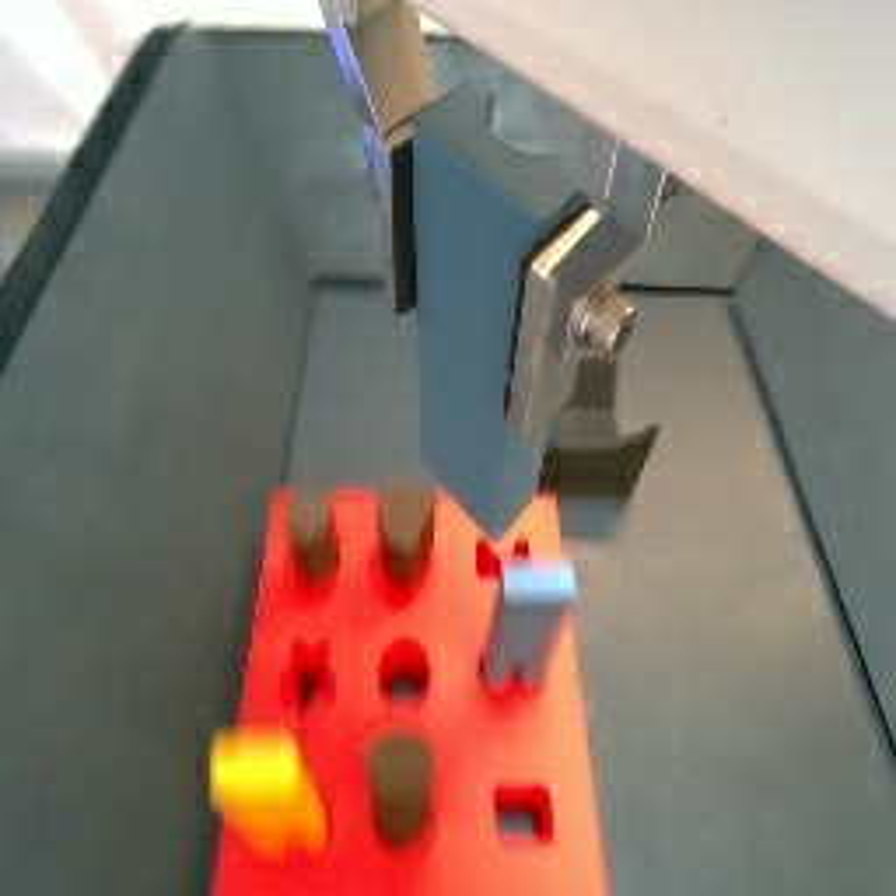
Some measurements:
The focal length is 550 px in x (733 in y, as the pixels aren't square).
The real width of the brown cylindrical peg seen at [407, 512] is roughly 1.4 inches.
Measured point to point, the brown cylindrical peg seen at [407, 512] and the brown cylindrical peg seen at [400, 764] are 5.8 inches apart.
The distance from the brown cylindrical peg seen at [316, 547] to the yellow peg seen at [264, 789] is 5.7 inches.
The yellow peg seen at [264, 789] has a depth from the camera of 9.8 inches.
